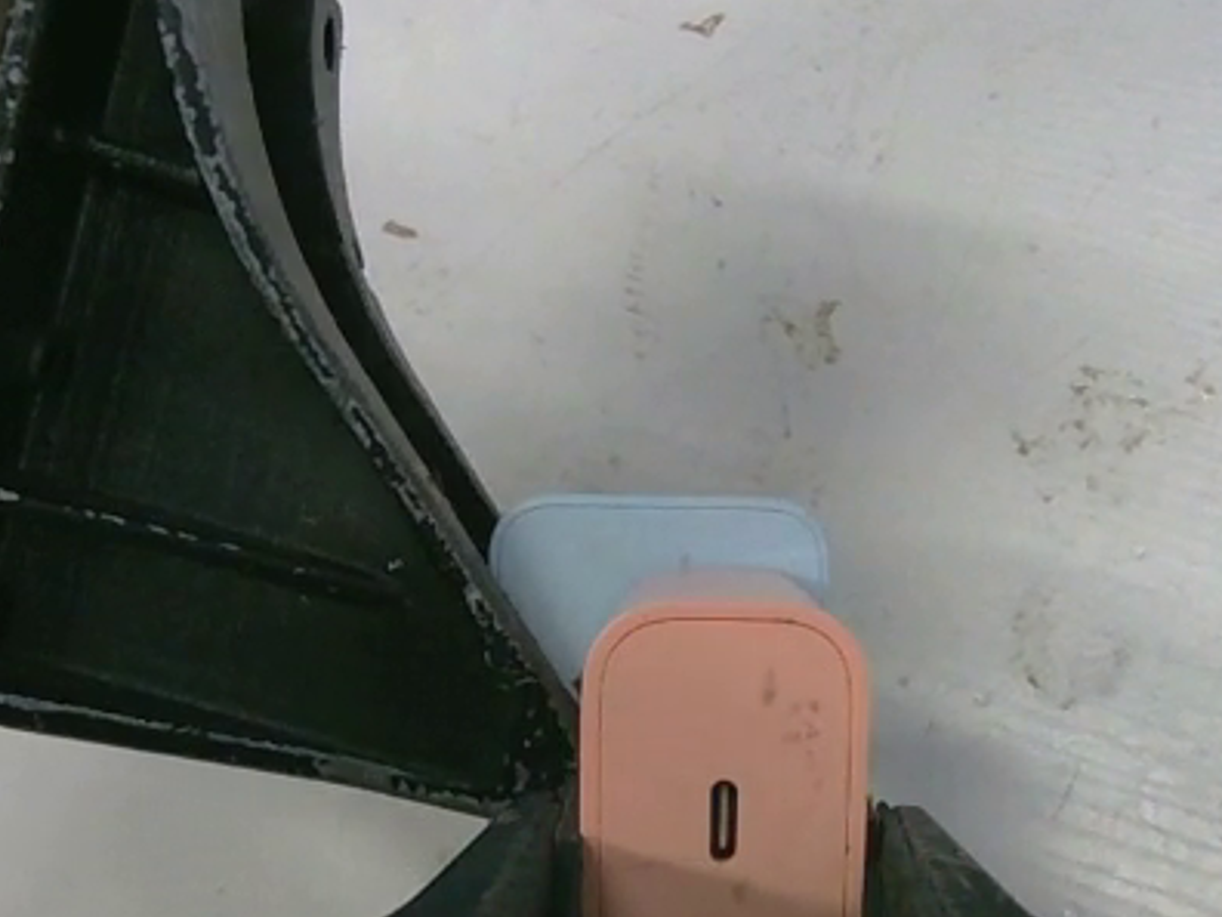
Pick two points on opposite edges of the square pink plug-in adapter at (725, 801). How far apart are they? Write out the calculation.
Physical span ~ 2.7 cm
Endpoints: (581, 801), (865, 801)
Apparent span = 865 - 581 = 284 px
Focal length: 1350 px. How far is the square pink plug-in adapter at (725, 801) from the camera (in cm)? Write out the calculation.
Depth = focal length * physical span / apparent span = 1350 * 2.7 / 284 = 12.8 cm
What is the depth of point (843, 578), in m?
0.267
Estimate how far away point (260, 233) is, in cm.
14.5
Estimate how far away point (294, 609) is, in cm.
16.0
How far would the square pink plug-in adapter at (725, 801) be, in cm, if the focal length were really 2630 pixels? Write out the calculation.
Depth = focal length * physical span / apparent span = 2630 * 2.7 / 284 = 25.0 cm
